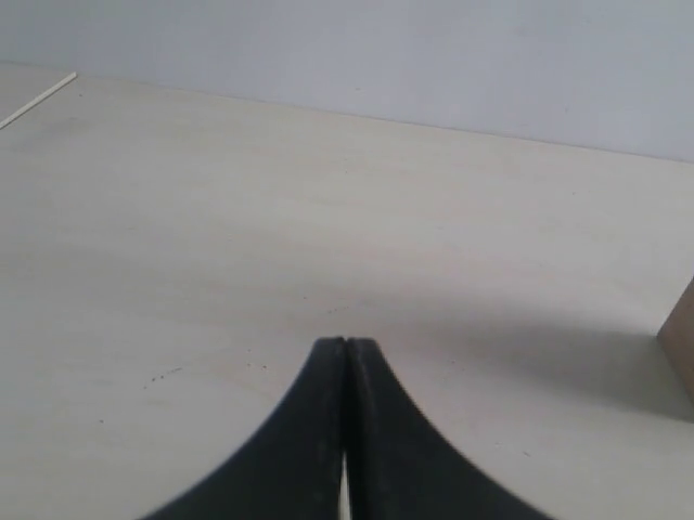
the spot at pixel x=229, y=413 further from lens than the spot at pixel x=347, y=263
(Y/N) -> N.
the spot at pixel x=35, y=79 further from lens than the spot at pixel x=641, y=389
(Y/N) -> Y.
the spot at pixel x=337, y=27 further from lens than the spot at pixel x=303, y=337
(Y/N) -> Y.
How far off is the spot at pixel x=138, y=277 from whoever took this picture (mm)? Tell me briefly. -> I'd say 387 mm.
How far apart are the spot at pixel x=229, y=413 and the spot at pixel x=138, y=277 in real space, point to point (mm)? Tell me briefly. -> Estimated: 137 mm.
